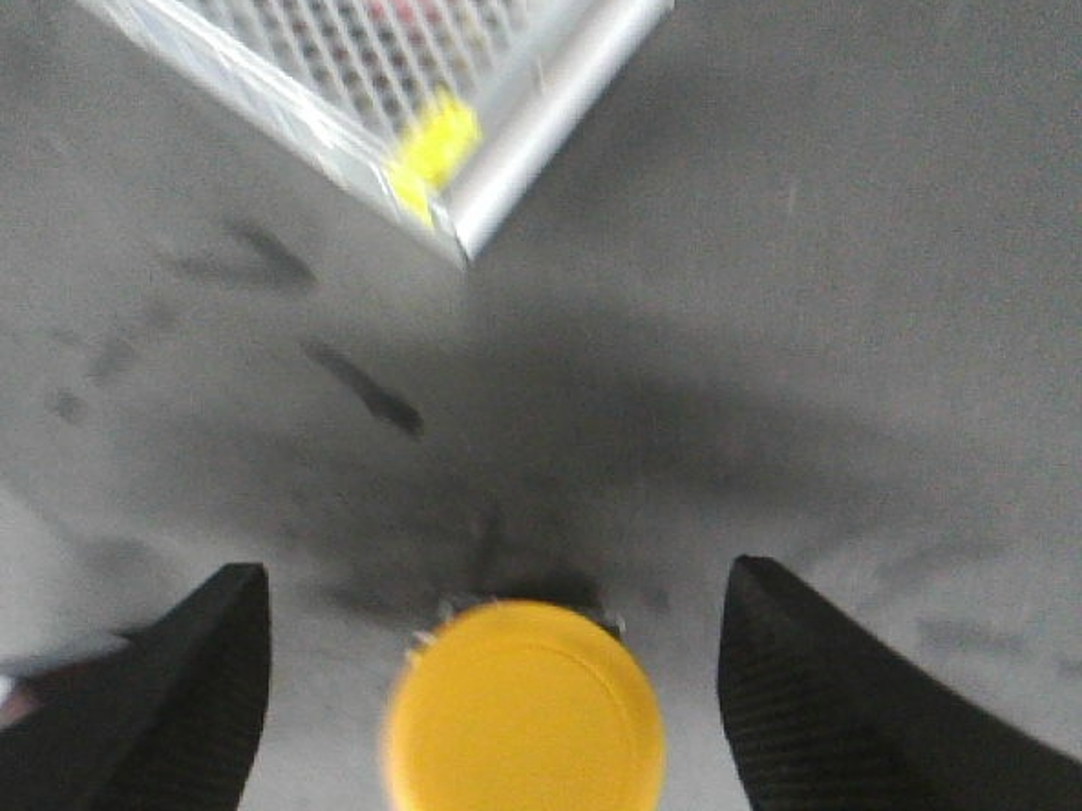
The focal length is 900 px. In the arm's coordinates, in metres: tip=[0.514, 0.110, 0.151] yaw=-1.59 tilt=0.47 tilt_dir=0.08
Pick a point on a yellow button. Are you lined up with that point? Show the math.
Yellow button: at (523, 731)
Where the gripper would land: (497, 620)
Gap right in the picture ≈ 0.003 m
Gap up in the picture ≈ -0.014 m
Picture right, in the arm's axes = (cos(yaw), sin(yaw)) = (cos(-1.59), sin(-1.59)) = (-0.019, -1.000)
Picture up, in the arm's axes = (-sin(yaw), cos(yaw)) = (1.000, -0.019)
Move = gap right × picture right + gap up × picture up = 0.003 × (-0.019, -1.000) + (-0.014) × (1.000, -0.019) = (-0.014, -0.003) m
Goal = tip + move = (0.514, 0.110) + (-0.014, -0.003) = (0.500, 0.107) m
Distance to move = √((-0.014)² + (-0.003)²) = 0.014 m
Lined up (within 0.02 m)? 0.014 < 0.02, so yes
